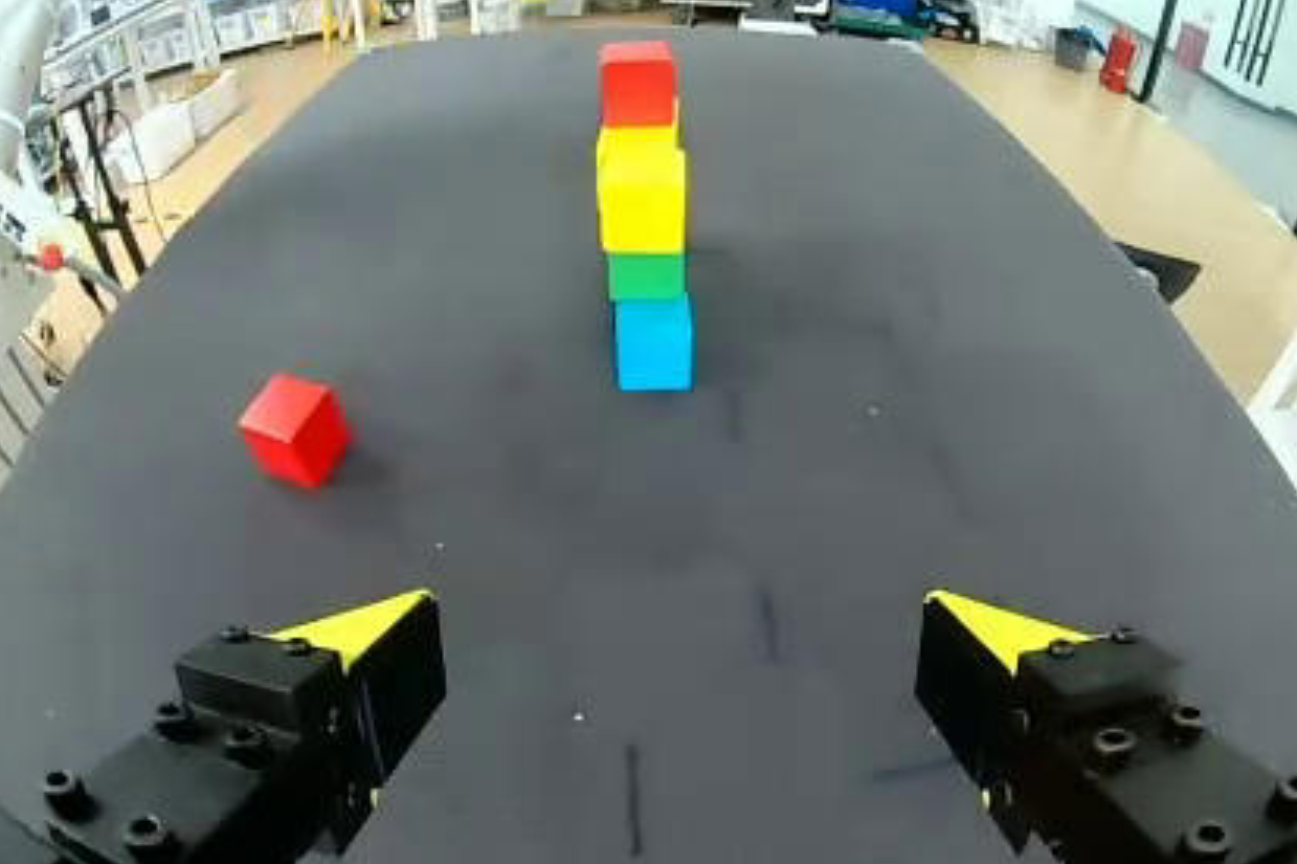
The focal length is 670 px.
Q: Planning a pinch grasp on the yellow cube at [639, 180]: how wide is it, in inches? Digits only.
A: 1.2
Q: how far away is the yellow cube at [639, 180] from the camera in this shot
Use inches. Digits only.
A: 9.0
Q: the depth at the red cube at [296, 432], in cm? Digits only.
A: 20.9
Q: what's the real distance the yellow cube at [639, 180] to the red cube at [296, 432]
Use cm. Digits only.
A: 15.6
